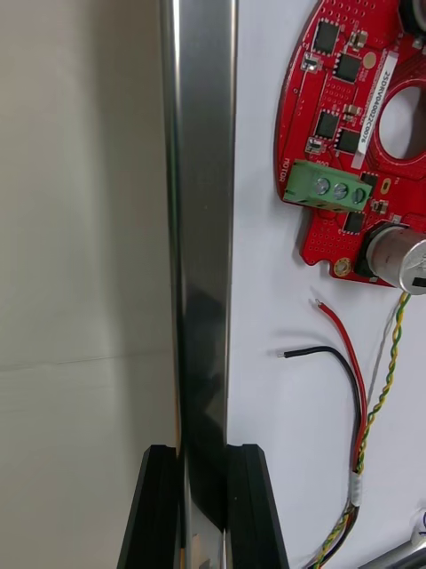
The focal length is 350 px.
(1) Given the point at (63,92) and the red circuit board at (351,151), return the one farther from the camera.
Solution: The red circuit board at (351,151).
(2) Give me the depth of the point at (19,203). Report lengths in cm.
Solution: 10.3 cm.
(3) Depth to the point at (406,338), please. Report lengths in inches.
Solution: 6.6 in.
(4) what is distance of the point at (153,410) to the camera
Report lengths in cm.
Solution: 14.5 cm.
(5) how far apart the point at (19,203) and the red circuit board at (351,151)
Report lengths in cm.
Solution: 11.0 cm.
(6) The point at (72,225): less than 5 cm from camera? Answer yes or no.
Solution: No.
